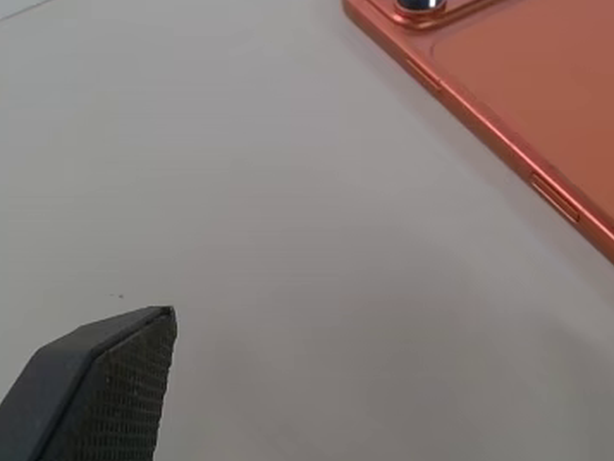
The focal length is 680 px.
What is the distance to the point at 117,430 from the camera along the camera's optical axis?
7.7cm

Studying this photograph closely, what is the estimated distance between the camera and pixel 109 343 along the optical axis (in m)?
0.080

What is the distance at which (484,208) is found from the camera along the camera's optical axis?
17.6cm

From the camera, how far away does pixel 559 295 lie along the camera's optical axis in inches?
6.08

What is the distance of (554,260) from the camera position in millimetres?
161

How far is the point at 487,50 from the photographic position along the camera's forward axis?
19.8 cm

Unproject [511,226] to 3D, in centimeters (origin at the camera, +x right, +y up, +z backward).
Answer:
(5.2, 0.1, -17.1)

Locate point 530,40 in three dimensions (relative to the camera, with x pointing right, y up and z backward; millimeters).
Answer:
(66, 56, -200)

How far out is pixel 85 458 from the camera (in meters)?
0.068

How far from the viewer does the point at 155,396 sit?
93 millimetres

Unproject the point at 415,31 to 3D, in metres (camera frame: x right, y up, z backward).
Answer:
(0.033, 0.060, -0.208)

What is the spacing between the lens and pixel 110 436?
0.075 m
